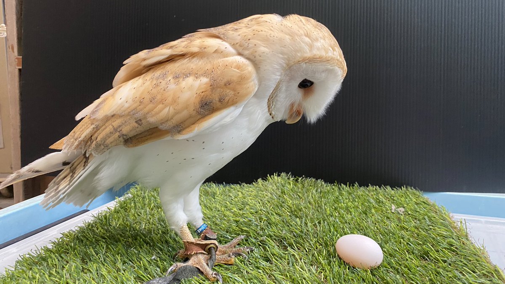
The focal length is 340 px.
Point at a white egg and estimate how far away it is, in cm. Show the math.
Location: (359, 251)
Endpoints: (336, 243), (381, 259)
Apparent size = √((381 - 336)² + (259 - 243)²) = 48 px
Physical size ≈ 4.3 cm
Depth = focal length × physical size / apparent size = 340 × 4.3 / 48 = 30.5 cm
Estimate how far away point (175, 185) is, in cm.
29.3
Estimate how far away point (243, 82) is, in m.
0.252
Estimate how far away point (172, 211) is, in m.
0.305
